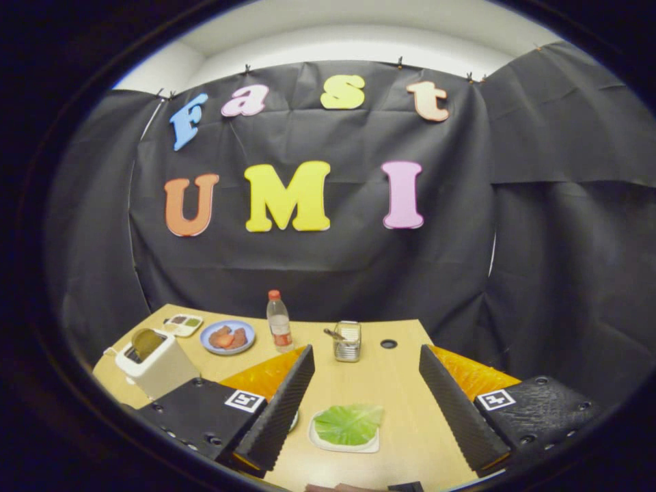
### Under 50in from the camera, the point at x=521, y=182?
Yes

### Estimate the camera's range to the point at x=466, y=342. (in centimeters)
The point at x=466, y=342 is at a depth of 81.4cm.

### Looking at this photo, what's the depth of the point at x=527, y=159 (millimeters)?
The range from the camera to the point at x=527, y=159 is 481mm.

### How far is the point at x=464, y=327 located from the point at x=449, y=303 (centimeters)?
The distance from the point at x=464, y=327 to the point at x=449, y=303 is 17.5cm.

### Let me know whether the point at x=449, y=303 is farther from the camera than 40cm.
Yes

